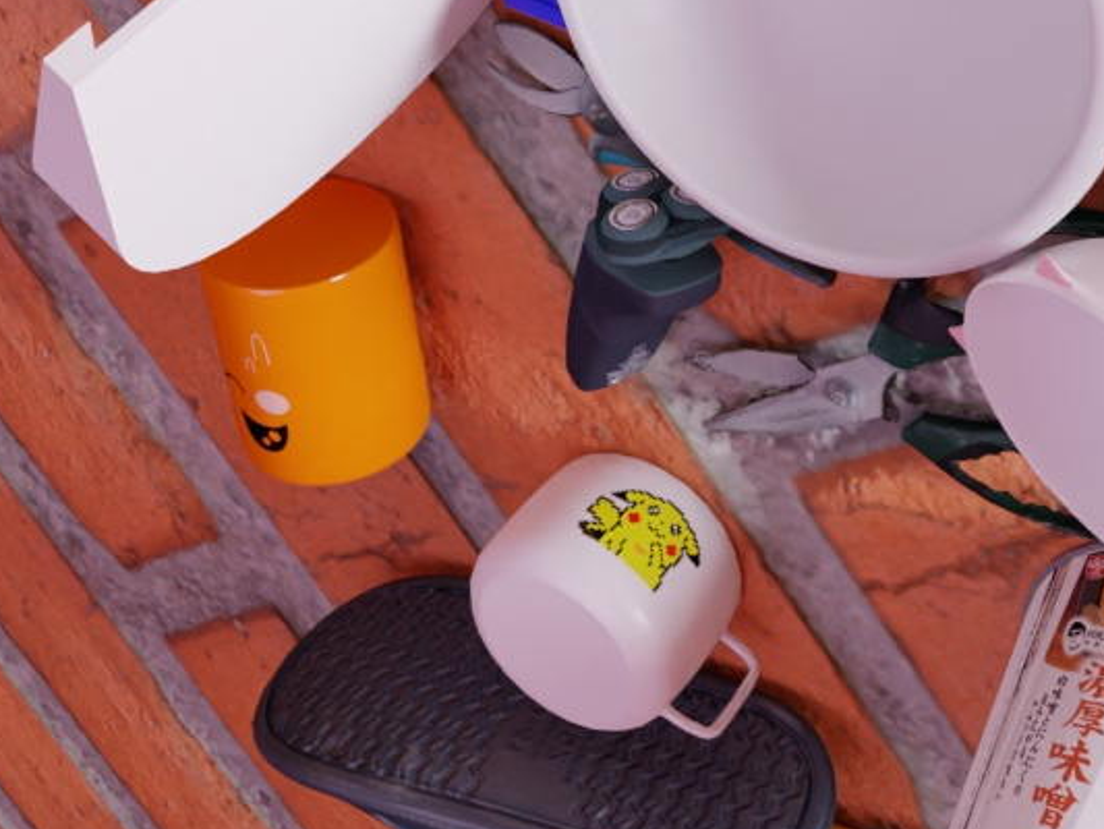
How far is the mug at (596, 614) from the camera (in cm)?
74.5
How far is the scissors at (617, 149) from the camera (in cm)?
64.0
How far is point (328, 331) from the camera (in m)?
0.730
